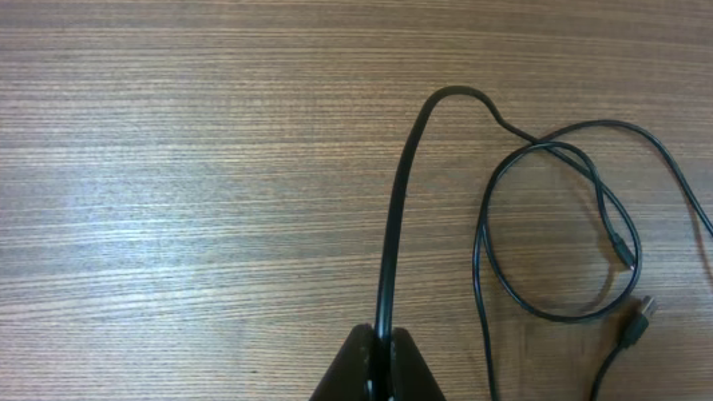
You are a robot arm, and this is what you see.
What's the camera's distance to the spot at column 408, row 369? Tell me briefly.
Estimated at 7.2 cm.
Find out if the spot at column 175, row 50 is farther than 41 cm from the camera
Yes or no?
No.
Is the spot at column 241, row 91 more distant from the camera than 59 cm? Yes or no?
No.
What's the distance from my viewpoint to the spot at column 549, row 357? Tell me briefly.
Looks like 25.2 cm.
camera to the spot at column 535, row 130 distance pls
Tell me briefly.
Estimated at 26.7 cm.
Can you tell how far the spot at column 213, row 63 is from the camera? Tell me briefly.
Close to 26.2 cm.
In the actual world, the spot at column 175, row 50 is how far from the spot at column 549, row 357? Tell me briefly.
Estimated: 28.8 cm.
